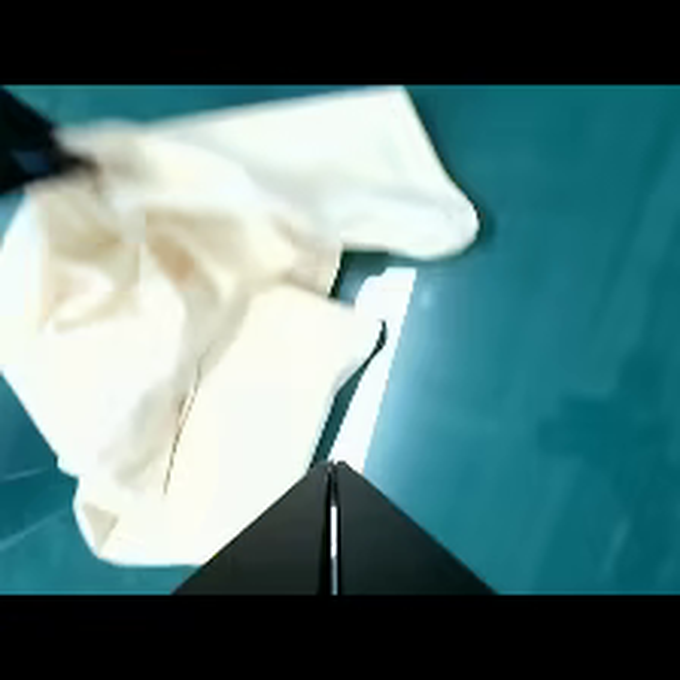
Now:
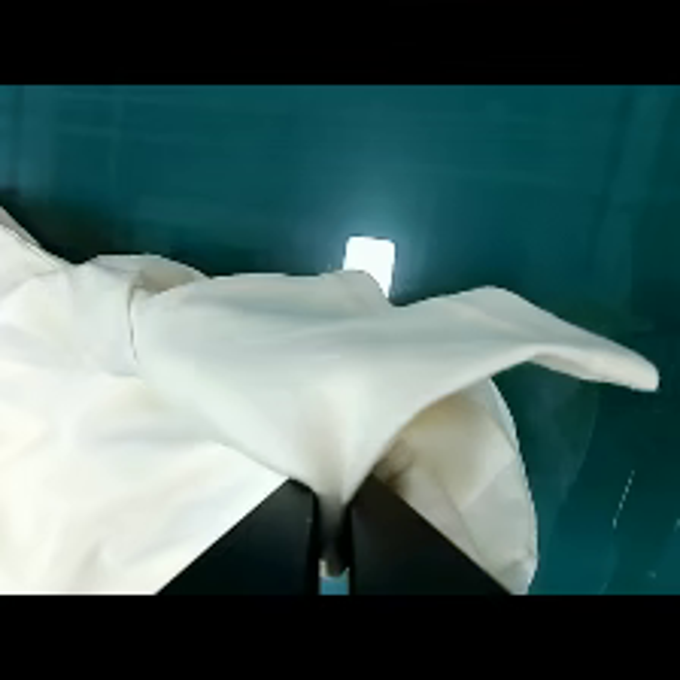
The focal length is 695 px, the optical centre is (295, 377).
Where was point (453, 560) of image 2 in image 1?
on the gripper
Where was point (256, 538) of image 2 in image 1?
on the gripper
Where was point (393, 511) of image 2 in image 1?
on the gripper
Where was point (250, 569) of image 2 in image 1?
on the gripper
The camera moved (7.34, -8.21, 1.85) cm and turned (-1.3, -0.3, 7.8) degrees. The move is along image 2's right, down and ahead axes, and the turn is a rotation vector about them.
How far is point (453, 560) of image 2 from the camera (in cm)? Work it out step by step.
Match in image 1: it moves with the camera, so can't triangulate
Depth by eye ≈ 11.7 cm
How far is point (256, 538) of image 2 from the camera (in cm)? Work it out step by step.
Match in image 1: it moves with the camera, so can't triangulate
Depth by eye ≈ 12.2 cm
